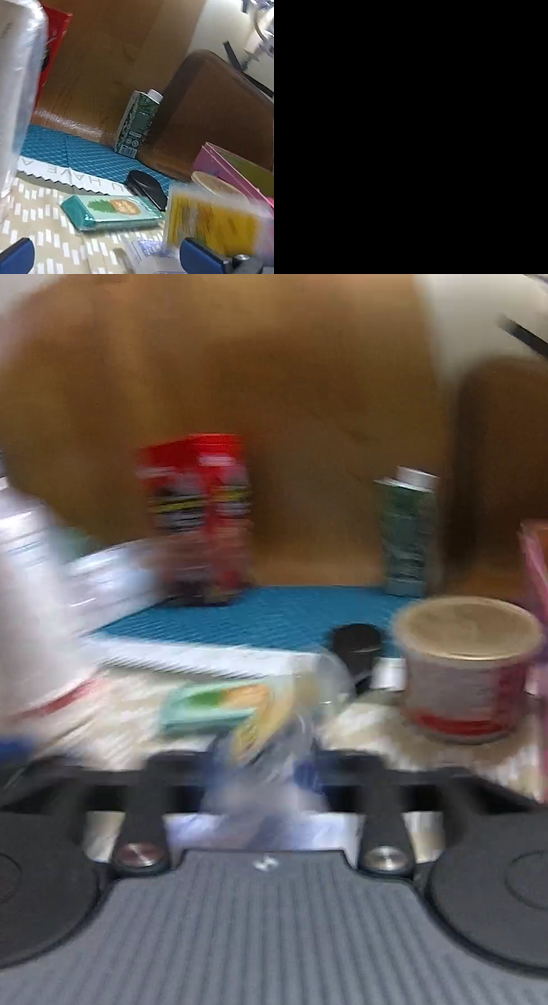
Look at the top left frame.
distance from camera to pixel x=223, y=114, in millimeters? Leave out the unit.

608

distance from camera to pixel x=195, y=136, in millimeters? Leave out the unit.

605

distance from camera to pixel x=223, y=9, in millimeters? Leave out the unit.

552

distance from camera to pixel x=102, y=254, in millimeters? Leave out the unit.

204

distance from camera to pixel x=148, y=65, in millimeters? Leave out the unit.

539

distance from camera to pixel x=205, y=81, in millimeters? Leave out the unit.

577

